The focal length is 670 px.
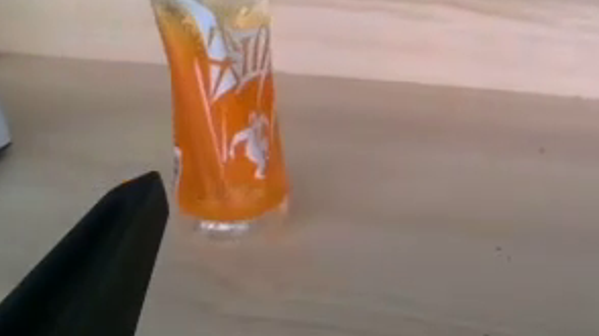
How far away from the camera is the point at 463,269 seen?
331 millimetres

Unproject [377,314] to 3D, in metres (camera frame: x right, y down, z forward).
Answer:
(0.036, 0.068, 0.303)

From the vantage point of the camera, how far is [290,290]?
322mm

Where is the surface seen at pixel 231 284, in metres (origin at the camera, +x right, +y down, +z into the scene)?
(-0.033, 0.057, 0.330)

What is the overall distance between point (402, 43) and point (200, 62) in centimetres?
31.4

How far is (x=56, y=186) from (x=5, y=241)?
67mm

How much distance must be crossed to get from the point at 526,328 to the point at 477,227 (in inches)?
3.52

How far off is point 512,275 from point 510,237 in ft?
0.121

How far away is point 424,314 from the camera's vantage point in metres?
0.301

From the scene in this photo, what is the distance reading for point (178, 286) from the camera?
13.03 inches

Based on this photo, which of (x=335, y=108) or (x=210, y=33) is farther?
(x=335, y=108)

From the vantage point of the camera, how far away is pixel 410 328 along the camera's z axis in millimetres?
292

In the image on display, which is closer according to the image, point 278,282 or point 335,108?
point 278,282

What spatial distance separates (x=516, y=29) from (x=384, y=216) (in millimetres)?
283

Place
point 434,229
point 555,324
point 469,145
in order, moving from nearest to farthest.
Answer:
point 555,324 < point 434,229 < point 469,145

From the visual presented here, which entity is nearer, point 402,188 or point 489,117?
point 402,188

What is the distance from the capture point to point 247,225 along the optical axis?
381 mm

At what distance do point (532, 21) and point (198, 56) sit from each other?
1.127ft

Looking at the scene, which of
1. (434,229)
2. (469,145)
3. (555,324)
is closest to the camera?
(555,324)

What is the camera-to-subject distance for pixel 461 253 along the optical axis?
345 mm

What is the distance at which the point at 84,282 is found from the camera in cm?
9.5

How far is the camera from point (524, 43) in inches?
22.84

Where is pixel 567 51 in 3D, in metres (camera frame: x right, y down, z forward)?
(0.233, -0.101, 0.569)
